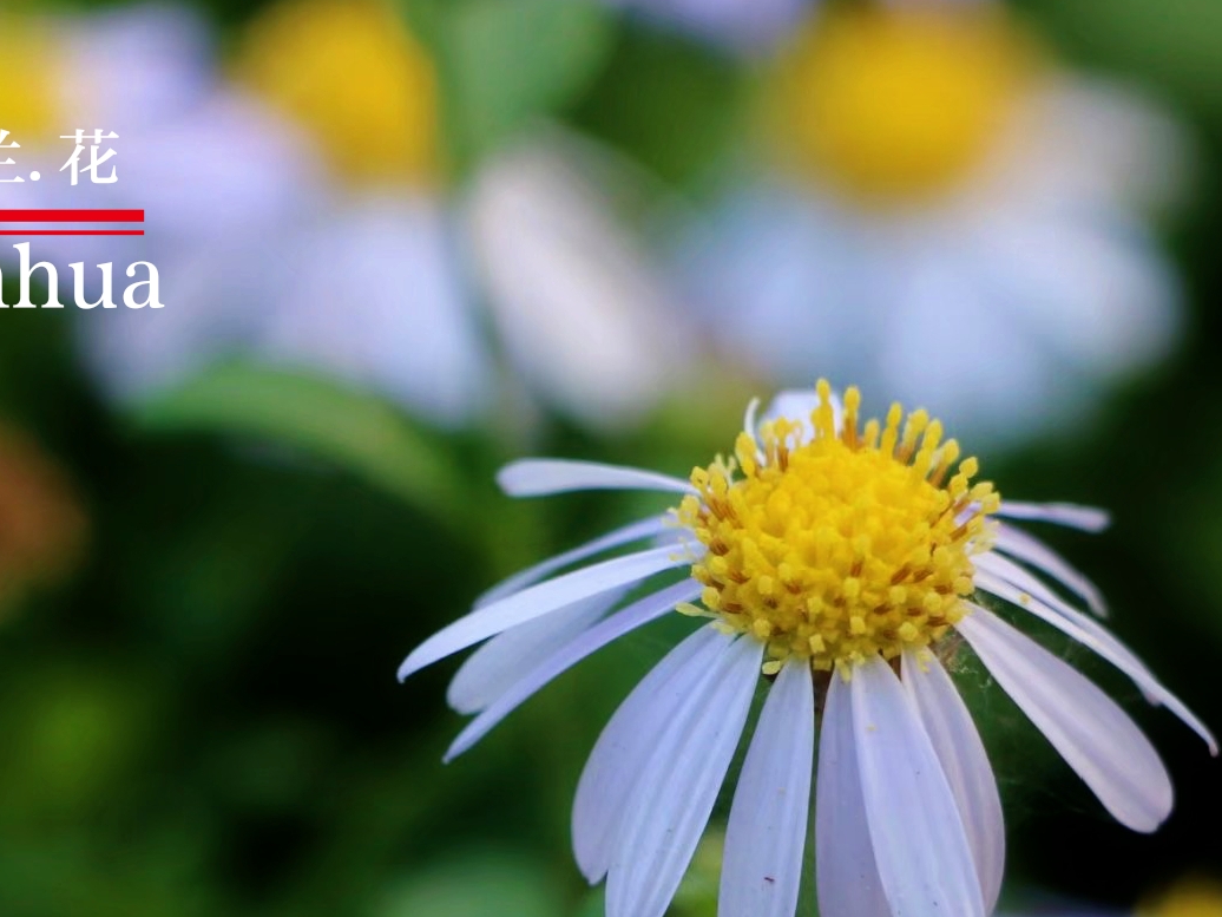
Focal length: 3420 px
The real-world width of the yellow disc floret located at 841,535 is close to one centimetre.
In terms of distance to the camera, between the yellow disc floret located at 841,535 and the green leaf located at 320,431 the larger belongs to the green leaf.
